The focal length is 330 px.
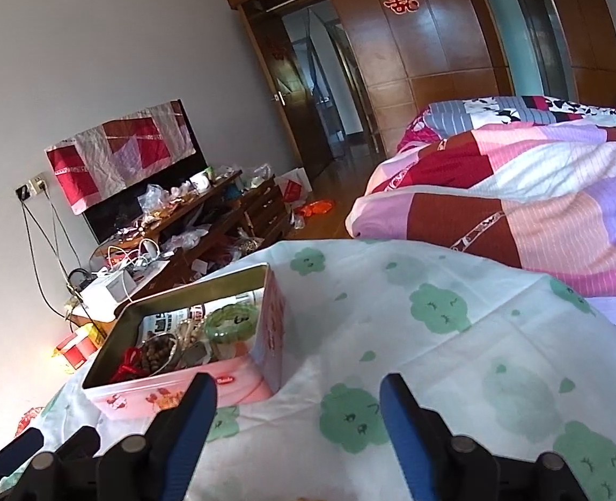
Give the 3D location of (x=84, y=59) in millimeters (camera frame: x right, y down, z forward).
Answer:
(-1260, -1183, 1351)

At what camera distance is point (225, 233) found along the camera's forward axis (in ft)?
5.898

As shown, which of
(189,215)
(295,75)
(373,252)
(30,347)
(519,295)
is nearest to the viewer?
(519,295)

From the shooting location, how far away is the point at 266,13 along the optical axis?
2971mm

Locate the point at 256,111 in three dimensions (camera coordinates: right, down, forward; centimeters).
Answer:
(-44.9, -126.3, 276.9)

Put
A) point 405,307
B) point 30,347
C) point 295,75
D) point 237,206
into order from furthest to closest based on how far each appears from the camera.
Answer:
point 295,75
point 237,206
point 30,347
point 405,307

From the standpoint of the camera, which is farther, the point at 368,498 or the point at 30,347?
the point at 30,347

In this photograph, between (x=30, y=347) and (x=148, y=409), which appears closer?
(x=148, y=409)

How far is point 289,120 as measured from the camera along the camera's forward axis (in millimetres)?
3143

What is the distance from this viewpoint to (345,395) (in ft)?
0.722

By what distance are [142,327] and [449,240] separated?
0.462m

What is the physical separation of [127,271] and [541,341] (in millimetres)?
1369

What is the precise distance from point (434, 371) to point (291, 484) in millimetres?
124

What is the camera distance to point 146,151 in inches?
61.83

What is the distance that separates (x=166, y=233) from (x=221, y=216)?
375mm

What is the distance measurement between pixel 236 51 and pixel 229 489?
325.5 cm

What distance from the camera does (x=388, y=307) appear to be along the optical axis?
0.942ft

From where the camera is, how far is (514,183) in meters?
0.552

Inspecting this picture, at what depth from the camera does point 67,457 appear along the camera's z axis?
0.389 feet

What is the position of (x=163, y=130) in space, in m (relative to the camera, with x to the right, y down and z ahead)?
(-0.813, -0.717, 1.681)

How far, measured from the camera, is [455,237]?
47.7cm

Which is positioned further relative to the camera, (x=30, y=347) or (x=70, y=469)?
(x=30, y=347)

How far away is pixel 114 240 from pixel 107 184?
27.5 centimetres
